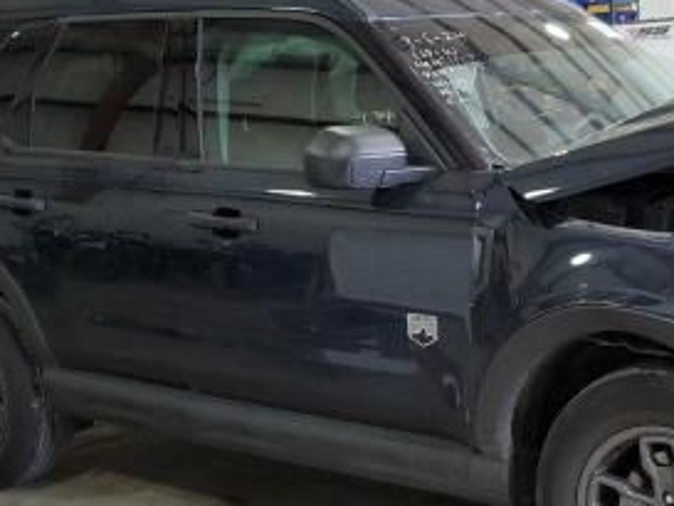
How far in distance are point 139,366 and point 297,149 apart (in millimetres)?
965

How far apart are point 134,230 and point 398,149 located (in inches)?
44.3

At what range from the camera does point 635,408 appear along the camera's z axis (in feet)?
9.58

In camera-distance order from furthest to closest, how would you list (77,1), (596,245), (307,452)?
1. (77,1)
2. (307,452)
3. (596,245)

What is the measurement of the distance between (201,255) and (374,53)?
827mm

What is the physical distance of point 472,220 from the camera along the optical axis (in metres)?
3.21

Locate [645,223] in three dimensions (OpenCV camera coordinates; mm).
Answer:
(806, -78, 3281)

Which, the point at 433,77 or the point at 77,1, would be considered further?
the point at 77,1

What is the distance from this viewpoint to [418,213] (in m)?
3.32

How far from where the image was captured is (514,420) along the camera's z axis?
3.20 meters

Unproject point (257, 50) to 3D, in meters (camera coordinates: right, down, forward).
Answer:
(-0.23, -0.60, 3.86)

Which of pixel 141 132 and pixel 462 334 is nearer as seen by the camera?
pixel 462 334

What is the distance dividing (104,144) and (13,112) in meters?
0.54

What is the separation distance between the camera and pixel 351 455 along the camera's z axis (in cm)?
357

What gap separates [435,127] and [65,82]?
5.30 ft

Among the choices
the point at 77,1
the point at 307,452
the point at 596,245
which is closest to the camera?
the point at 596,245

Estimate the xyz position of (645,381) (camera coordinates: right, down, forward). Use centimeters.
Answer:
(72, 30, 291)

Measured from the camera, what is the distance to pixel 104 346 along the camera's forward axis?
14.0ft

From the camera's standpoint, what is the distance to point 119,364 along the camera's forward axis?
4245mm

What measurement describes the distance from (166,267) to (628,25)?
19.0 feet

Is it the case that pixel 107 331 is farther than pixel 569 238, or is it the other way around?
pixel 107 331

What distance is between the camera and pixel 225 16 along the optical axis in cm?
394

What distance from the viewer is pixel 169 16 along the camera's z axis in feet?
13.5
